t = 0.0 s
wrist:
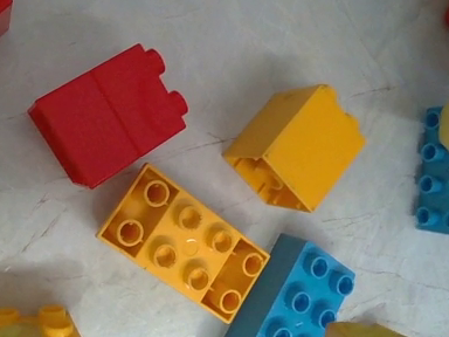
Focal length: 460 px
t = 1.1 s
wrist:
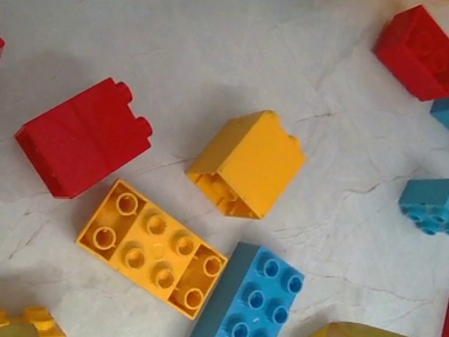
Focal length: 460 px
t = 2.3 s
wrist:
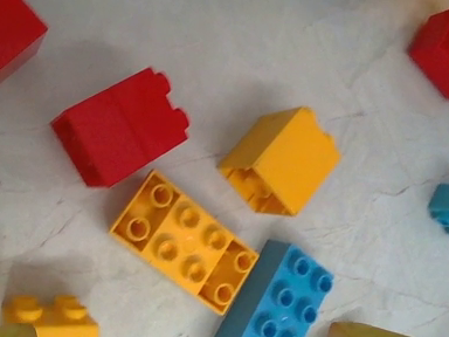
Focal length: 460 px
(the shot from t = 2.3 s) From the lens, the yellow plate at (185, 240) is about 19cm away.
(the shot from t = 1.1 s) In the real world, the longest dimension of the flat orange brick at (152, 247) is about 6cm.
